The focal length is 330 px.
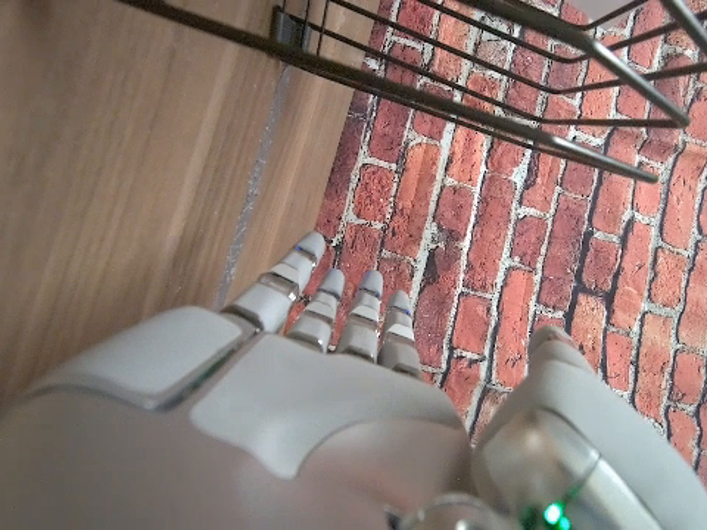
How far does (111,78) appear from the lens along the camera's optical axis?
5.45 inches

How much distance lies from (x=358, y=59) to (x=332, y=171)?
15.9 cm

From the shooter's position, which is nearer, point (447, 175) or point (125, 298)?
point (125, 298)

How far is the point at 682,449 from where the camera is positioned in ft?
1.584

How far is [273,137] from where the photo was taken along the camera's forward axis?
0.944 ft

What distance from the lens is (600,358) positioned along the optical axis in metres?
0.504

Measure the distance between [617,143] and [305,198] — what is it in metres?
0.551

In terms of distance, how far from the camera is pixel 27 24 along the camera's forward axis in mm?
110

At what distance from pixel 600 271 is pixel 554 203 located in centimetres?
13.7

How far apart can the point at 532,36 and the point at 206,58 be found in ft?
1.945

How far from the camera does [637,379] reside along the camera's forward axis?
1.638 ft

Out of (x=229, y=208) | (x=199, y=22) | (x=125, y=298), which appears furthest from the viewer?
(x=229, y=208)

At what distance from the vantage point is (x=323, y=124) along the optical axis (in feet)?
1.387

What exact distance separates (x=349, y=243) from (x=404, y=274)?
0.099m

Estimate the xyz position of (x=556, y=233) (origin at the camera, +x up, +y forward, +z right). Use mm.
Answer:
(52, 526, 355)

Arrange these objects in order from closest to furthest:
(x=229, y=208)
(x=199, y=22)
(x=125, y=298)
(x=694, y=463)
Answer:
(x=199, y=22) < (x=125, y=298) < (x=229, y=208) < (x=694, y=463)

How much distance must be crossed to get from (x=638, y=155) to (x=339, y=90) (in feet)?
1.748

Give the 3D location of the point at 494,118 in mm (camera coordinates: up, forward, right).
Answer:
(39, 89, 40)

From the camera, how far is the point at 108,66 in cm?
13.6

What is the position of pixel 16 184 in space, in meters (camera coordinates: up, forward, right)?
(0.023, 0.118, -0.102)

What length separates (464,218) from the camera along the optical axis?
20.74 inches

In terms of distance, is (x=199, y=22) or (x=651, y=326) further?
(x=651, y=326)
